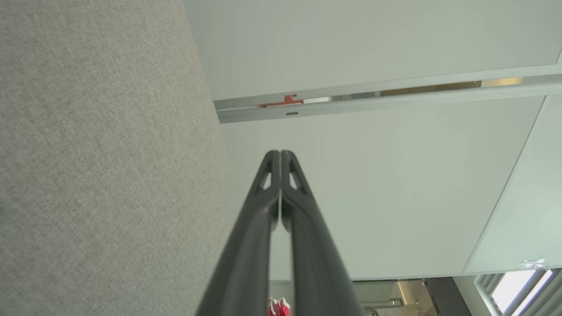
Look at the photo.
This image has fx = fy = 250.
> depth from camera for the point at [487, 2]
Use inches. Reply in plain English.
Looking through the camera, the point at [487, 2] is about 22.4in away.
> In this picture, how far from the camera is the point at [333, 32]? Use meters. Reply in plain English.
The point at [333, 32] is at a depth of 0.620m.
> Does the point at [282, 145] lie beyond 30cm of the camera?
yes
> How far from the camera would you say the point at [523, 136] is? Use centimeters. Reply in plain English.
In camera coordinates, the point at [523, 136] has a depth of 78.8cm.
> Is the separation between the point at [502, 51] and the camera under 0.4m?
no
